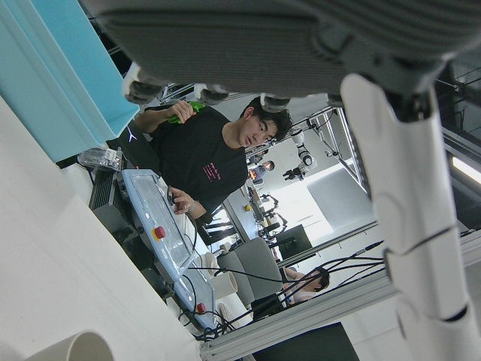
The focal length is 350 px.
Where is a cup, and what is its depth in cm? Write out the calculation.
Location: (224, 283)
Opposite edges: (220, 273), (227, 295)
Span in pixels = sqrt((227 - 220)^2 + (295 - 273)^2) = 23 px
Actual span: about 8.4 cm
Distance = focal length * actual span / span in pixels = 350 * 8.4 / 23 = 127.8 cm
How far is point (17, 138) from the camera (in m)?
0.534
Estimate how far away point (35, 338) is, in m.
0.412
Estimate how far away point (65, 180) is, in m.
0.602
